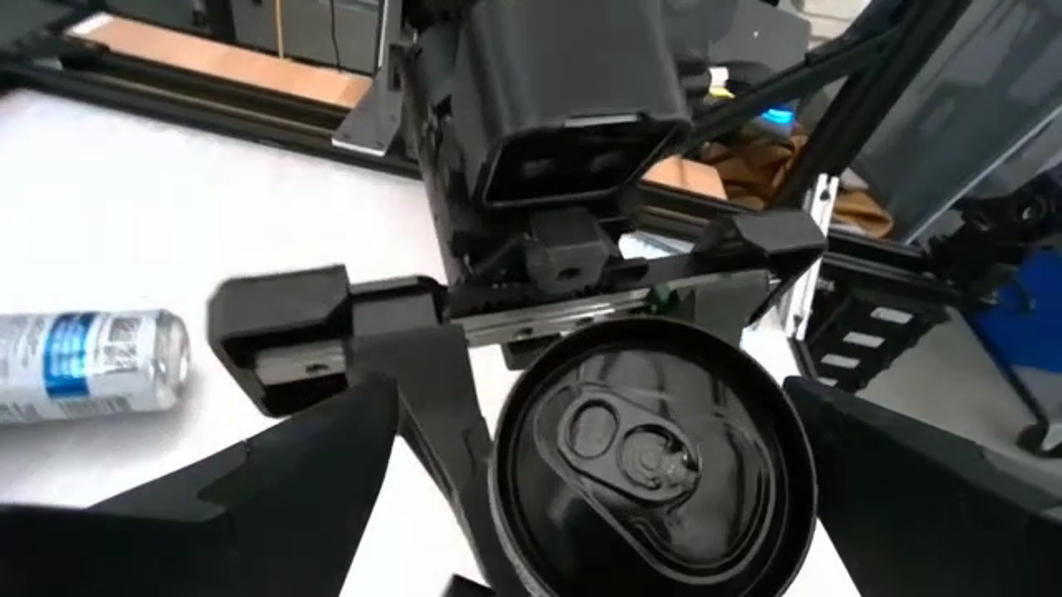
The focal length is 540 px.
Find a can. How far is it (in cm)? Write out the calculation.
Position in the image: (90, 364)
Edge pixels: (92, 312), (95, 414)
Apparent span = sqrt((95 - 92)^2 + (414 - 312)^2) = 102 px
Physical span ≈ 5.4 cm
Distance = focal length * physical span / apparent span = 540 * 5.4 / 102 = 28.6 cm
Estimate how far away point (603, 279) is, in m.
0.166
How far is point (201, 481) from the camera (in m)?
0.063
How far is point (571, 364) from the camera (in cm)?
10.2
